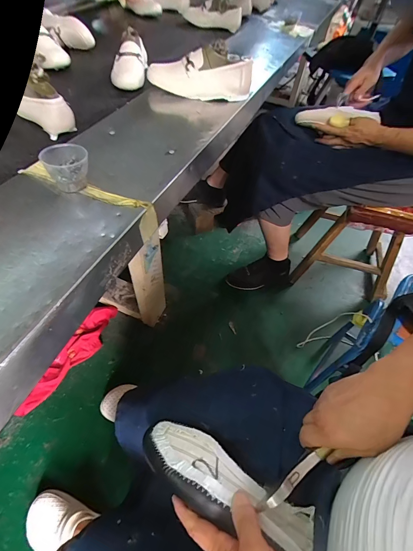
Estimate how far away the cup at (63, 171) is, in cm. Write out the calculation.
Edges: (38, 161), (88, 161)
Physical span ≈ 7.4 cm
Span in pixels = 88 - 38 = 50 px
Focal length ≈ 290 px
Depth = focal length · physical span / span in pixels = 290 · 7.4 / 50 = 42.9 cm
